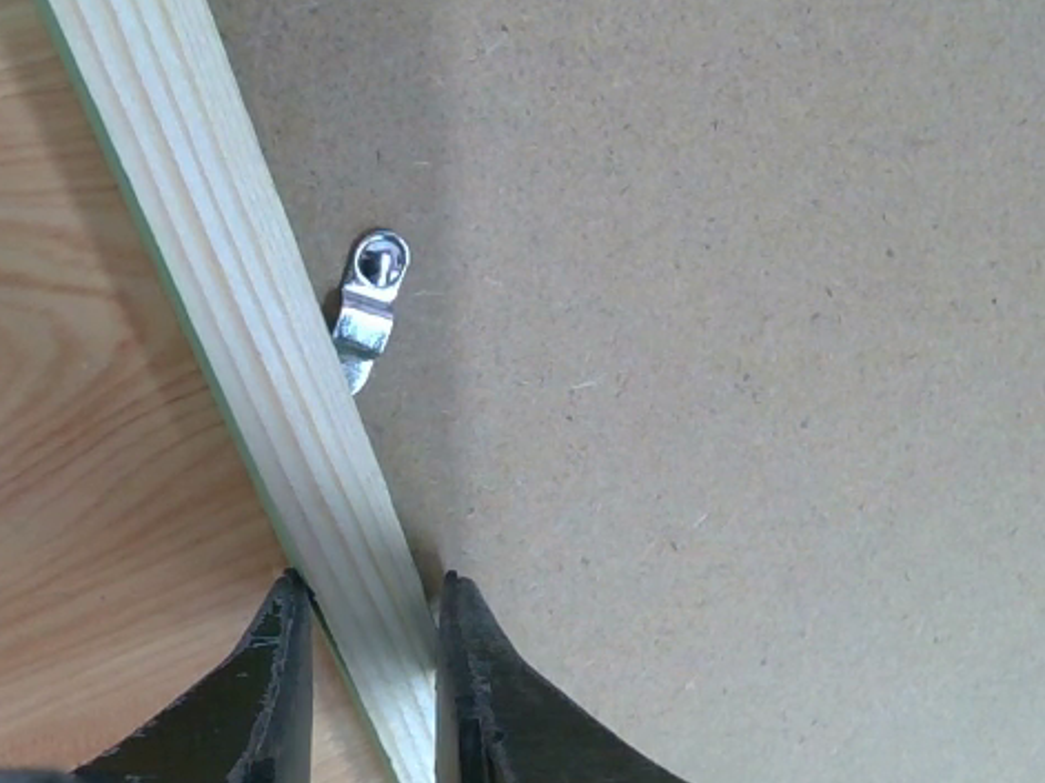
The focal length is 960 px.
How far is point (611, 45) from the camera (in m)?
0.13
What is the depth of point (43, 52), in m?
0.11
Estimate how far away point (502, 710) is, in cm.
9.3
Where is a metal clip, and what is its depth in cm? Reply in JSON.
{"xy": [380, 253], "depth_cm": 13.0}
